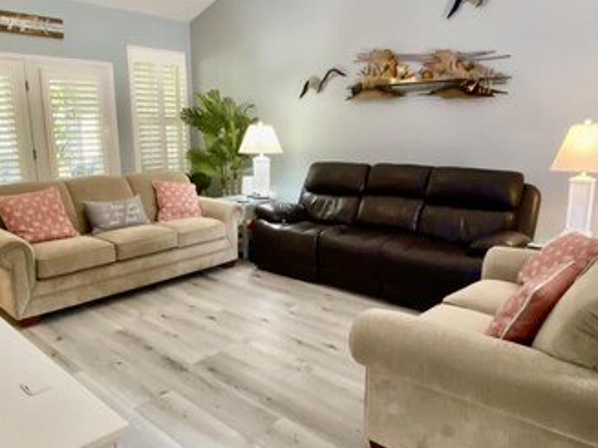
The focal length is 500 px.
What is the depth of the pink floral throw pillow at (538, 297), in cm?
167.8
